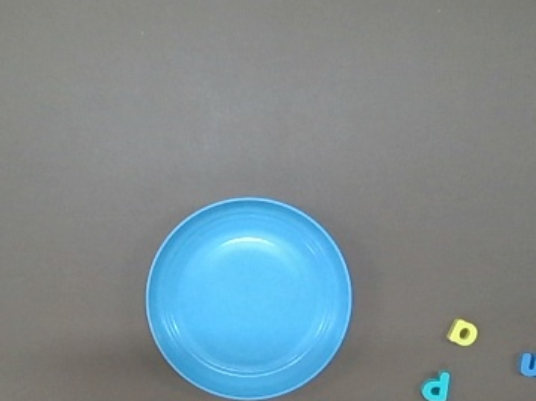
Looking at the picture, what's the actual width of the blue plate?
19.8 centimeters
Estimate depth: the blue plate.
57.3 centimeters
